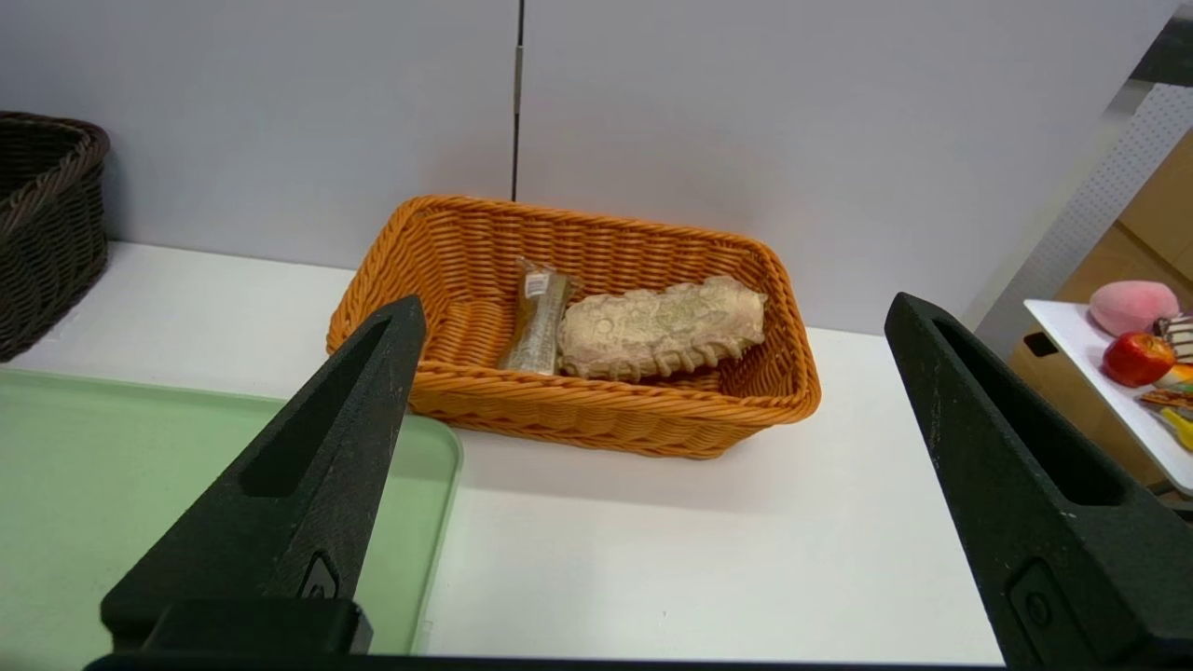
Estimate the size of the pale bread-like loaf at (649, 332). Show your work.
Physical size ≈ 14.2 cm
Opposite edges: (560, 347), (762, 315)
Size in the image = √((762 − 560)² + (347 − 315)²) = 205 px
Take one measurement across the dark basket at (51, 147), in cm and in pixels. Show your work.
Physical size ≈ 14.9 cm
Opposite edges: (54, 118), (54, 323)
Size in the image = 323 − 118 = 205 px
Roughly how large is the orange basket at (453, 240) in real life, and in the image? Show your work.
Physical size ≈ 29.5 cm
Opposite edges: (344, 296), (812, 361)
Size in the image = √((812 − 344)² + (361 − 296)²) = 472 px
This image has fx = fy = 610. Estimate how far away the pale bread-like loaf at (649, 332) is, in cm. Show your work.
Distance = focal length × physical size ÷ size in the image = 610 × 14.2 ÷ 205 = 42.3 cm
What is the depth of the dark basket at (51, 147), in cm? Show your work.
Distance = focal length × physical size ÷ size in the image = 610 × 14.9 ÷ 205 = 44.3 cm
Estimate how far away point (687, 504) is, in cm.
39.8
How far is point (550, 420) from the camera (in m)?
0.389
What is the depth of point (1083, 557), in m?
0.072
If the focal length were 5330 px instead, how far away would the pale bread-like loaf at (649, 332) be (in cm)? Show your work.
Distance = focal length × physical size ÷ size in the image = 5330 × 14.2 ÷ 205 = 369.2 cm
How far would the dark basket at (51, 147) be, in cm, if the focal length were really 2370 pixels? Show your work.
Distance = focal length × physical size ÷ size in the image = 2370 × 14.9 ÷ 205 = 172.3 cm
